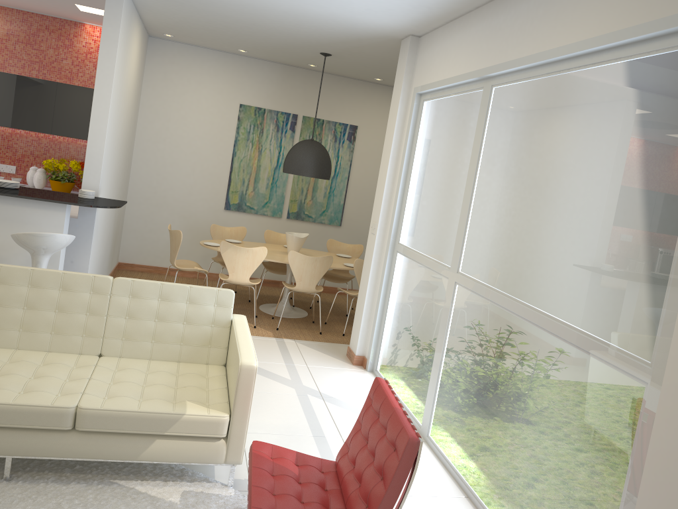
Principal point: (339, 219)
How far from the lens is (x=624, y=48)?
279 cm

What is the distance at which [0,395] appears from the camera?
2.97 meters

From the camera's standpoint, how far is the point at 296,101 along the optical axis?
8395 millimetres

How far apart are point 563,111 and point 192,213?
6.03m

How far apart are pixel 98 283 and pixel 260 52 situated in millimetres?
4789

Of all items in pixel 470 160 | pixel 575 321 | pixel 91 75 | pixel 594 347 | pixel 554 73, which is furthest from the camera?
pixel 91 75

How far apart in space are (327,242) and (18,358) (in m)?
4.92

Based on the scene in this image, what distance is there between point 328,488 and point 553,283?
1.54 m

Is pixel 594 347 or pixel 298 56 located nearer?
pixel 594 347

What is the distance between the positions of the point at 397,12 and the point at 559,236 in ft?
8.45

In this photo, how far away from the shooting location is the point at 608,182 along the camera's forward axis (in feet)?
9.16

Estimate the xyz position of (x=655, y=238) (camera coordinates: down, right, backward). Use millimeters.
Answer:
(80, 1329, -2460)

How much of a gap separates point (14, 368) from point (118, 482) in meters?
0.88

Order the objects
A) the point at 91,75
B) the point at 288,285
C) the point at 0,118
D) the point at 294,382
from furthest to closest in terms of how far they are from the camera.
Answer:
the point at 91,75 > the point at 0,118 > the point at 288,285 > the point at 294,382

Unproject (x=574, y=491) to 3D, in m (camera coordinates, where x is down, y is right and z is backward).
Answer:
(1.26, 1.09, -2.72)

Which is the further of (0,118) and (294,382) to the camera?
(0,118)

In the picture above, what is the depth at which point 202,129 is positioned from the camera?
8.14 m

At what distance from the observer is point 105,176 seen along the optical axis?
19.3ft

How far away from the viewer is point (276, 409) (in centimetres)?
440

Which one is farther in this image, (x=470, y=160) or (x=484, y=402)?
(x=470, y=160)

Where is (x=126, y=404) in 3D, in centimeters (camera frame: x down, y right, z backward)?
(98, -112, -310)

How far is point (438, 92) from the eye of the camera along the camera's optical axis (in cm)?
498

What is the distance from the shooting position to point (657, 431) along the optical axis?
223 centimetres
